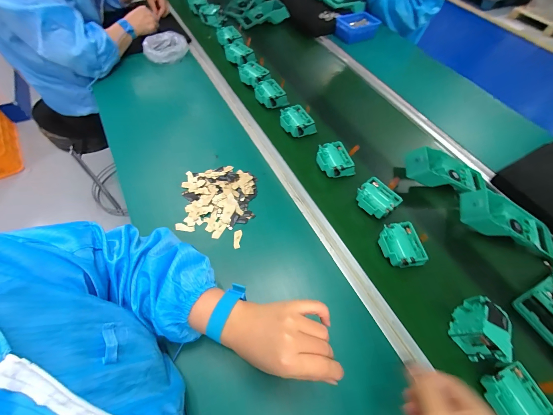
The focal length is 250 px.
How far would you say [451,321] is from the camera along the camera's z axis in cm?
41.1

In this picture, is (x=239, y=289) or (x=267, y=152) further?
(x=267, y=152)

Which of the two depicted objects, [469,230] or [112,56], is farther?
[112,56]

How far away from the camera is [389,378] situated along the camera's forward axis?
0.36 metres

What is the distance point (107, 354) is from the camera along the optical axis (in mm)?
250

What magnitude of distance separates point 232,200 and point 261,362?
29.4 centimetres

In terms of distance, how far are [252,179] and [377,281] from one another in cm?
31.8

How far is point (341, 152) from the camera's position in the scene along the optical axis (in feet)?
1.83

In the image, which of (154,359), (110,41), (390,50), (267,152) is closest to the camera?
(154,359)

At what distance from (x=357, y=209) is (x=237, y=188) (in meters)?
0.26

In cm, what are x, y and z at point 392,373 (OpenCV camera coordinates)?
(17.1, 24.4, 36.5)

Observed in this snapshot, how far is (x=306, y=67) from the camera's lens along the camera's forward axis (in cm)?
86.4

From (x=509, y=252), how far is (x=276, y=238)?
0.47 m

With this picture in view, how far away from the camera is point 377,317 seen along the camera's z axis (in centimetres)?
40.3

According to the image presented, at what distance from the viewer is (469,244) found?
501mm

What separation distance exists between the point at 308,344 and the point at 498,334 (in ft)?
0.91

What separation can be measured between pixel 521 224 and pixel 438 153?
0.710 feet

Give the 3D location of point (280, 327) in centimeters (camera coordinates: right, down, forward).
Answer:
(0.4, 13.2, 27.2)

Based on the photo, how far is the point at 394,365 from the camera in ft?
1.21

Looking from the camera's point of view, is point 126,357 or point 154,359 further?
point 154,359

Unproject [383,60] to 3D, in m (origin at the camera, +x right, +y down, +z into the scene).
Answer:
(0.478, -0.655, 1.104)

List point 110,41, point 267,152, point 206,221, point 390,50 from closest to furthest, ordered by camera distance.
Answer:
point 206,221 → point 267,152 → point 110,41 → point 390,50

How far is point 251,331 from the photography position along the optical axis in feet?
0.95
